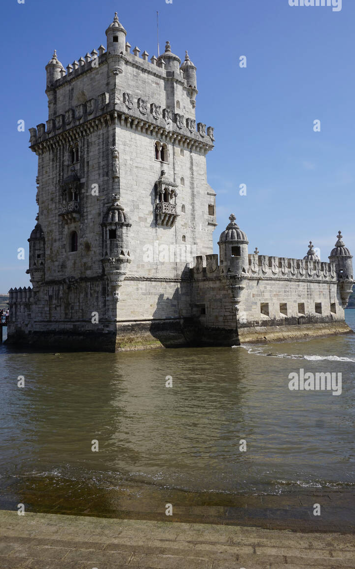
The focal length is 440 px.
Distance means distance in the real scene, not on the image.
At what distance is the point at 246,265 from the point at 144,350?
888cm

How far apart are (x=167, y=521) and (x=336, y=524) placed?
211 centimetres

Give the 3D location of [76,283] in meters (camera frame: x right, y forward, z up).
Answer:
(-7.08, 30.96, 0.09)

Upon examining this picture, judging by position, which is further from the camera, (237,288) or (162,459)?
(237,288)

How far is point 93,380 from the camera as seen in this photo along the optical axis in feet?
59.4

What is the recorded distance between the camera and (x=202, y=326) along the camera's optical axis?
32094mm

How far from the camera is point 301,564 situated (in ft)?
13.5

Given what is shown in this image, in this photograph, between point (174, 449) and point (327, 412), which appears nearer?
point (174, 449)

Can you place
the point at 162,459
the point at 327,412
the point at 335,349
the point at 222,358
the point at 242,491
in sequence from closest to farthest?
the point at 242,491 < the point at 162,459 < the point at 327,412 < the point at 222,358 < the point at 335,349

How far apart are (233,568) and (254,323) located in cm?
2766

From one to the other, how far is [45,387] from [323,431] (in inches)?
419

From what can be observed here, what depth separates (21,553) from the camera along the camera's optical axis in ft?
14.1

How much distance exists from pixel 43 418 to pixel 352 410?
8580mm

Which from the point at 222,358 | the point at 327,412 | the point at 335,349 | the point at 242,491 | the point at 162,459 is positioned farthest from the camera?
the point at 335,349

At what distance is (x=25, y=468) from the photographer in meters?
8.13

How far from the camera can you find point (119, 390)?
51.8 feet

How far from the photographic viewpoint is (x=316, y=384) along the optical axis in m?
16.5

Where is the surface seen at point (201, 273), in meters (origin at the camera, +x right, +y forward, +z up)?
(1.78, 32.34, 0.78)

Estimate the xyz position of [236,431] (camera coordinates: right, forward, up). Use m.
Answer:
(1.38, 10.41, -3.44)

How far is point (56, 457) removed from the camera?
8791mm

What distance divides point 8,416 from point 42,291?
22.7m

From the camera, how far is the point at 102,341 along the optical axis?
92.6ft
